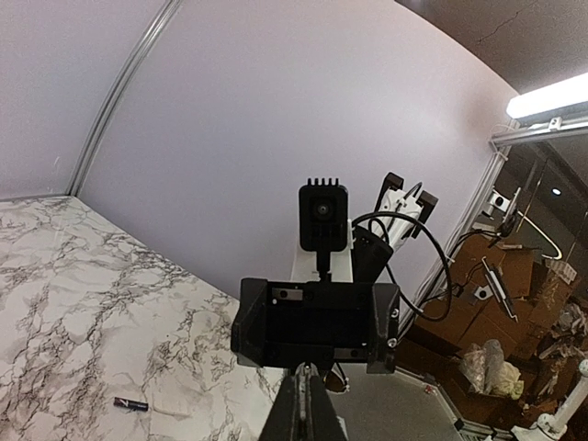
What's the z-distance of the surface at column 35, row 292 from the camera?
[A] 24 in [B] 42 in [C] 14 in [D] 75 in
Answer: [C] 14 in
Find the depth of the surface at column 440, row 80.
[A] 29 in [B] 17 in
Answer: [A] 29 in
What's the camera depth reading for the surface at column 248, row 361?
[A] 7 in [B] 3 in
Answer: [A] 7 in
Distance from camera to the surface at column 276, row 424: does it exceed 5 in?
[A] No [B] Yes
Answer: [A] No
Can you tell how far the surface at column 528, row 372 is from the camera?
[A] 46 in [B] 87 in
Answer: [B] 87 in
Need depth of the surface at column 341, row 18 from the camera.
[A] 135 in [B] 28 in [C] 61 in [D] 295 in
Answer: [B] 28 in
At what distance from the camera does the surface at column 310, row 59 appear?
[A] 29 in [B] 59 in
Answer: [A] 29 in
